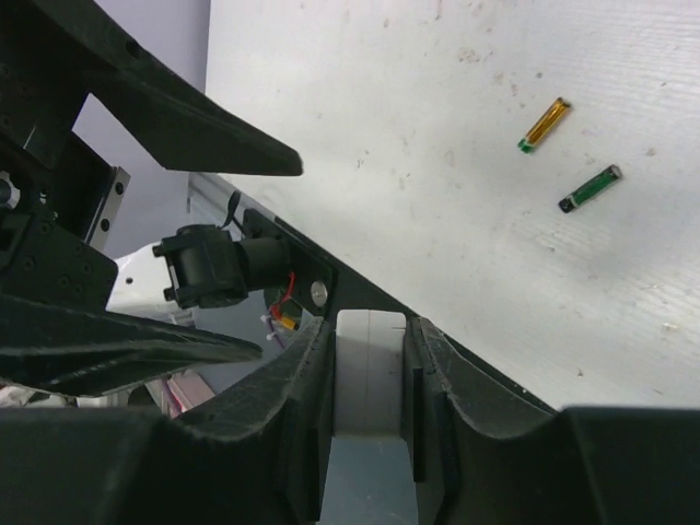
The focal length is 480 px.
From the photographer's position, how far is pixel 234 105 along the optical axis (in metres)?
0.662

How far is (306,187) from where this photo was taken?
1.826 ft

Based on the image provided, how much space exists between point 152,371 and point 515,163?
27.9cm

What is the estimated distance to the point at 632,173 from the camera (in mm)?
285

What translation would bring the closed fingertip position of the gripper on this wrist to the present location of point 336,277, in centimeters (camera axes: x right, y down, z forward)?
(-2.0, -0.2, 38.2)

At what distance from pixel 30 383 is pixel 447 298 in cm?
31.1

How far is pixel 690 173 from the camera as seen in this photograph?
0.261 metres

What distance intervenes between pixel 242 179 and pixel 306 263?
188 mm

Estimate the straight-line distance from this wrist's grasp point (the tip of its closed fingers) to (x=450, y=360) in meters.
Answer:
0.051

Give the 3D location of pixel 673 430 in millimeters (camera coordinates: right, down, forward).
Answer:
(22, 12, 31)

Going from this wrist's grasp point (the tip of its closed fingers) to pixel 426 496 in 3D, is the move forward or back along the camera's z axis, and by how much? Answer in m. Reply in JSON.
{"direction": "back", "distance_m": 0.061}

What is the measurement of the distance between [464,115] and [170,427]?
377 millimetres

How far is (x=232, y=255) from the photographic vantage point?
1.704ft

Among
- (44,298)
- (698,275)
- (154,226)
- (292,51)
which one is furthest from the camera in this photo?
(154,226)

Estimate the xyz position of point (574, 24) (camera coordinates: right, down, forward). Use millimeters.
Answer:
(148, -156, 300)

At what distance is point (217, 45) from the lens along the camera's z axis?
67.9 cm

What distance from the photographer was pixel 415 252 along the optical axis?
43.8 centimetres

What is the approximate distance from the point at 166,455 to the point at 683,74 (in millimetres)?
325

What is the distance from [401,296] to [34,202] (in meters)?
0.322

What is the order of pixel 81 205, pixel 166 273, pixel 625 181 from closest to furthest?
1. pixel 81 205
2. pixel 625 181
3. pixel 166 273

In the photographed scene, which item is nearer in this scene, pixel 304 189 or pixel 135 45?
pixel 135 45

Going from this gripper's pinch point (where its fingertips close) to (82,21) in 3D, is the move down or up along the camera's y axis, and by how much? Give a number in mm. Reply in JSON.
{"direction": "up", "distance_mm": 106}

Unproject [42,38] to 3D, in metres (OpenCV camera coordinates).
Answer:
(-0.112, -0.082, 0.178)

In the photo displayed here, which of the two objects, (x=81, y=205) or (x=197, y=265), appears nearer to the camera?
(x=81, y=205)

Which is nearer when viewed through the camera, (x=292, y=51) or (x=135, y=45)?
(x=135, y=45)

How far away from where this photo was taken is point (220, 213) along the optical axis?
2.409 ft

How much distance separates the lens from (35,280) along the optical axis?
0.187 metres
